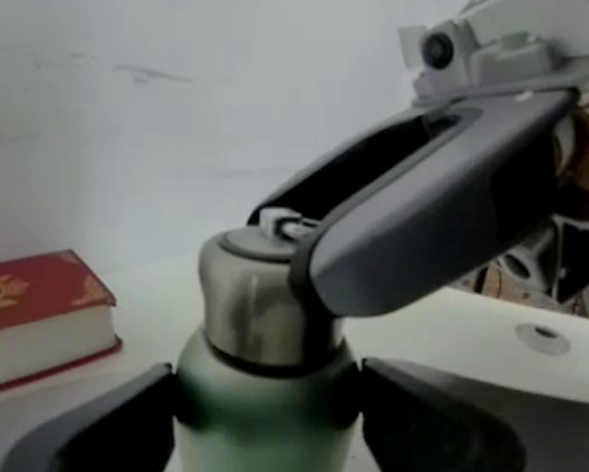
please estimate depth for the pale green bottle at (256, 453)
3.7 in or so.

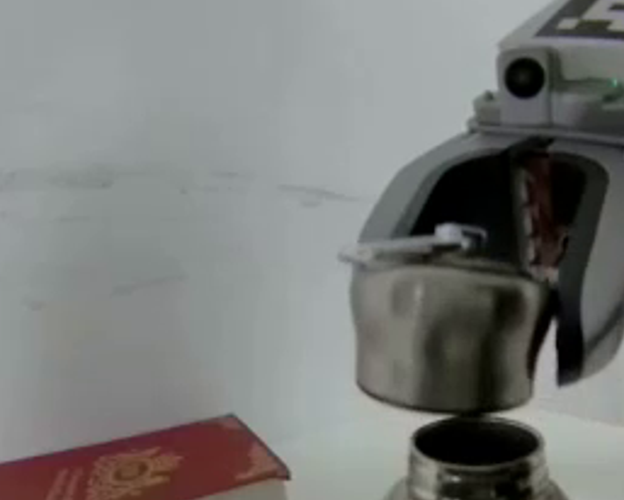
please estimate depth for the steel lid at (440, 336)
2.6 in or so.

